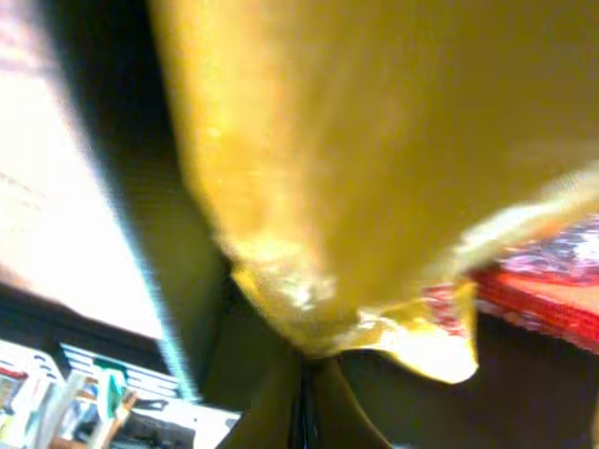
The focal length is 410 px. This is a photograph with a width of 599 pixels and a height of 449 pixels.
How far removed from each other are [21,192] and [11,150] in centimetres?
2.8

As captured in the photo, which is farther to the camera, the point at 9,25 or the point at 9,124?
the point at 9,124

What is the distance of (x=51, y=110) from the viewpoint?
0.459ft

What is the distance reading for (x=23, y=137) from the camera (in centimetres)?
15.3

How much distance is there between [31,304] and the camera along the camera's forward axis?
278mm

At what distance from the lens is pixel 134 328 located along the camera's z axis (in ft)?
0.898

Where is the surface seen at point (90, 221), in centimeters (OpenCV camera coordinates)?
(-9.7, -0.1, 18.7)

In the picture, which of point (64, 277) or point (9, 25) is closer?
point (9, 25)

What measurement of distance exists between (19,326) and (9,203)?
120mm

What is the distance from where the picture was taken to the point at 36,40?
120 millimetres

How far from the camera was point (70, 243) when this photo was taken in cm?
20.6

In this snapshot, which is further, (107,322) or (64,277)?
(107,322)

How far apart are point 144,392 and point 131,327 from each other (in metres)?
0.071

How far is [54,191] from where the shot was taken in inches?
6.90

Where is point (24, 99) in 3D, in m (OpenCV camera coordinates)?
(-0.095, -0.044, 0.138)

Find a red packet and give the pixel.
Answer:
(550,293)

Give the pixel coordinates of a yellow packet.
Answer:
[401,150]

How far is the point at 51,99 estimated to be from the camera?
0.136m

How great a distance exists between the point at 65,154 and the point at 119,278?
0.090m
